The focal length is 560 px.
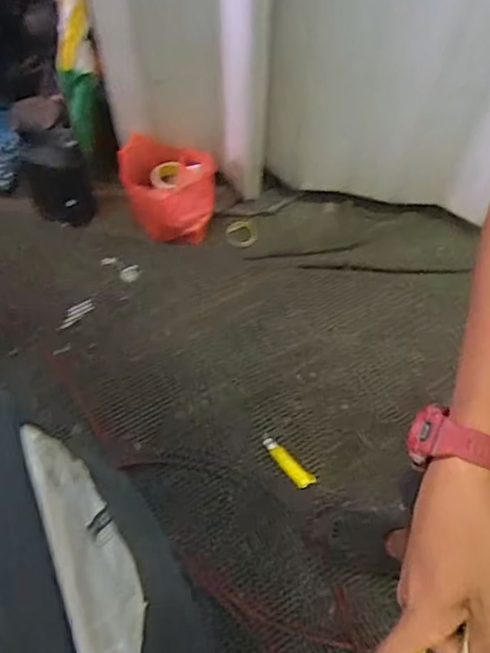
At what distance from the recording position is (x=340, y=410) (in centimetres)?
141.4

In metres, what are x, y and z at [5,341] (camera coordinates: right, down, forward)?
(-0.603, 0.039, 1.407)

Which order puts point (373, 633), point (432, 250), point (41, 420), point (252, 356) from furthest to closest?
point (432, 250)
point (252, 356)
point (41, 420)
point (373, 633)

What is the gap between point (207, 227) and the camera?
1.691m

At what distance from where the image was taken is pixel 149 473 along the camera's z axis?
130.3 cm

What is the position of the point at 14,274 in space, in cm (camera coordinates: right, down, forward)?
(-63.9, -14.5, 154.6)

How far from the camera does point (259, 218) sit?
173.4cm

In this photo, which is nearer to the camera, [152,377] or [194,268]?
[152,377]

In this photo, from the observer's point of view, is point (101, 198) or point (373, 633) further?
point (101, 198)

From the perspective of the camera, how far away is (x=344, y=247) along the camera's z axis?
5.472 ft

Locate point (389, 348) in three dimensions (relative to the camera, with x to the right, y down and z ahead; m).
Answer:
(0.392, 0.059, 1.503)

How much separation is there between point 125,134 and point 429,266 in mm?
1034

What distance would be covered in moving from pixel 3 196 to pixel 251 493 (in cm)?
114.0

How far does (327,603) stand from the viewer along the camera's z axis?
1.202 metres

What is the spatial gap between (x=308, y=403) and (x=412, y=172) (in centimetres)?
72.1

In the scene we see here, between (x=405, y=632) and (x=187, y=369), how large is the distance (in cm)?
112.5

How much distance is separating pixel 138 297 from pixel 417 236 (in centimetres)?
84.5

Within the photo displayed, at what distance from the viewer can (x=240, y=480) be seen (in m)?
1.316

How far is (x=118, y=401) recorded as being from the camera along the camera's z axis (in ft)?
4.559

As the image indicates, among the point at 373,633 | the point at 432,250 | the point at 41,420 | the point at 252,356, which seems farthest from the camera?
the point at 432,250

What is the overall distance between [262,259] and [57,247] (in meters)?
0.610

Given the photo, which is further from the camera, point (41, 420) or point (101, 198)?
point (101, 198)

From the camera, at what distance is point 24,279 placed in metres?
1.545
